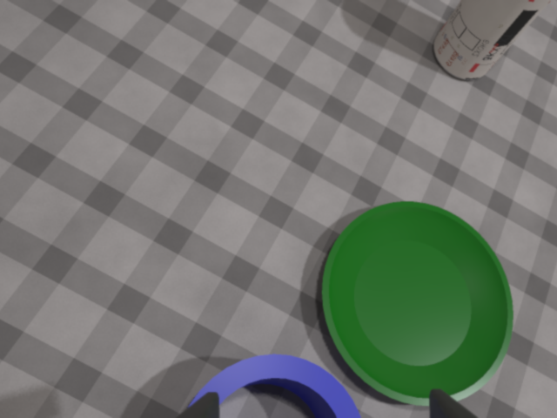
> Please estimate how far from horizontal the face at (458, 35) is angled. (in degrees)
Around 90°
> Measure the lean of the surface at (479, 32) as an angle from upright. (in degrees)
Around 0°
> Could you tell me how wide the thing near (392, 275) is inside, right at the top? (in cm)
Around 12.9 centimeters
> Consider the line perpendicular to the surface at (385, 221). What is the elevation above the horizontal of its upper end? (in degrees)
Around 58°
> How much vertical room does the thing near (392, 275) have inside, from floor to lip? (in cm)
Around 1.3 centimeters
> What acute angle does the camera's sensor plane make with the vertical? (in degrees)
Around 67°
